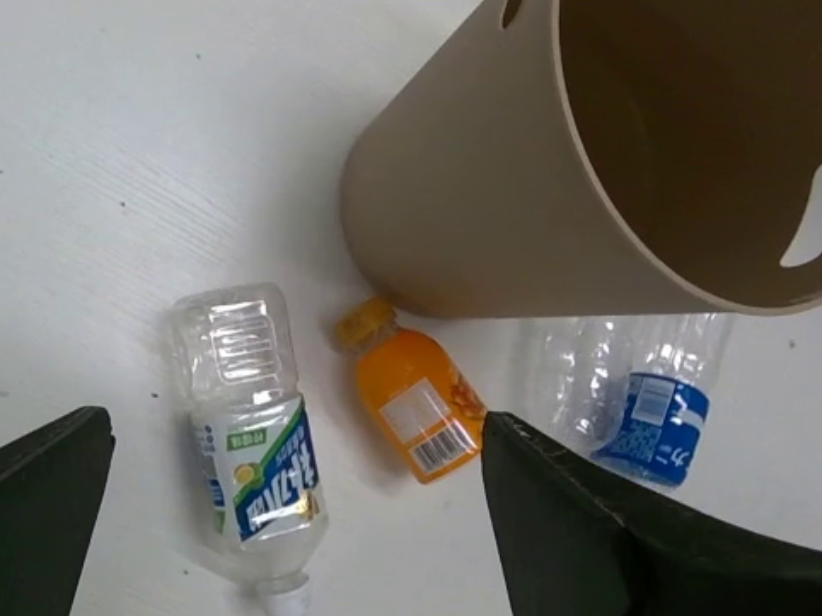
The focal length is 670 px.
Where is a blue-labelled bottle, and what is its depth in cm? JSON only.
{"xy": [655, 415], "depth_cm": 48.0}
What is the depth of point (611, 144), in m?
0.40
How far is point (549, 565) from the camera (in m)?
0.10
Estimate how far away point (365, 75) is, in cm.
46.9
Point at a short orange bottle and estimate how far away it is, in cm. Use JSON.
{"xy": [415, 398], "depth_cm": 41.0}
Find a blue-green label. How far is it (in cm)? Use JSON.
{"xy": [254, 454], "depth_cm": 37.0}
